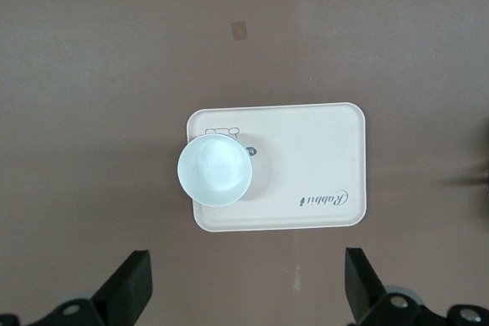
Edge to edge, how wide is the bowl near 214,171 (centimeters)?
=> 11.8 centimeters.
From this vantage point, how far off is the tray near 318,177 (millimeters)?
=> 579 millimeters.
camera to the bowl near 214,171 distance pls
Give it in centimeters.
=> 56.4 centimeters.
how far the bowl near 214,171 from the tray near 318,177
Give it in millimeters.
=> 182 millimeters.
